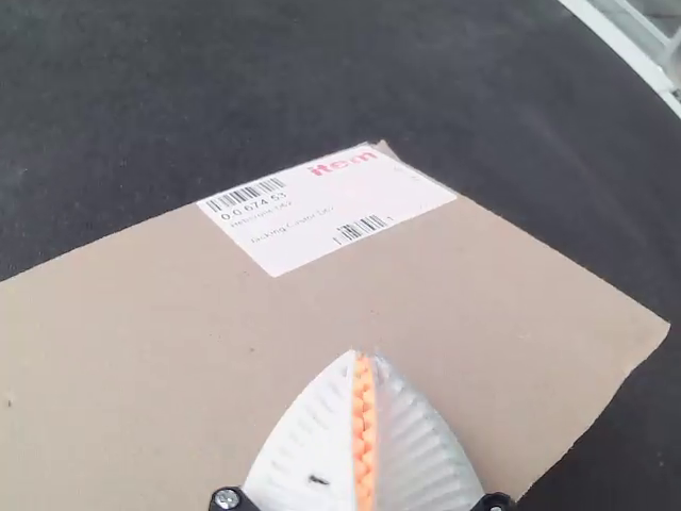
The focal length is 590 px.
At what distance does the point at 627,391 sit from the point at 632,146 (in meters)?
0.252

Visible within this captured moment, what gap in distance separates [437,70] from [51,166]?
0.926 ft

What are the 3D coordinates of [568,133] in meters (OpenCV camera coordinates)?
(0.160, -0.105, 0.431)

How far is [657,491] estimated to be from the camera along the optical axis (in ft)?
0.901

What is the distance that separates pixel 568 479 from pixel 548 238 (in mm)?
154

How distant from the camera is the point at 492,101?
0.415m

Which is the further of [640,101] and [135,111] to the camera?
[640,101]

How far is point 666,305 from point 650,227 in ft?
0.237

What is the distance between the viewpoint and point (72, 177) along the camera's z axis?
26.2 centimetres

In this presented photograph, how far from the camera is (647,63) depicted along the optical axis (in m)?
0.639

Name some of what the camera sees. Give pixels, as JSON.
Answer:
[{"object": "white label", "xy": [318, 202]}]

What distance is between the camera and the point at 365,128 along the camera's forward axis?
13.79 inches

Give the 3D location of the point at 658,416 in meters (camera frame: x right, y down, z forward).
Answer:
(0.177, 0.091, 0.304)

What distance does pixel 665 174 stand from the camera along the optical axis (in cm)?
46.1

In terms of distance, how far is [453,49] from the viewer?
0.441 meters

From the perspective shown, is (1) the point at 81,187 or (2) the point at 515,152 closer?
(1) the point at 81,187

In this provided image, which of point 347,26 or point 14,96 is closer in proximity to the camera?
point 14,96

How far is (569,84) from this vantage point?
1.580ft
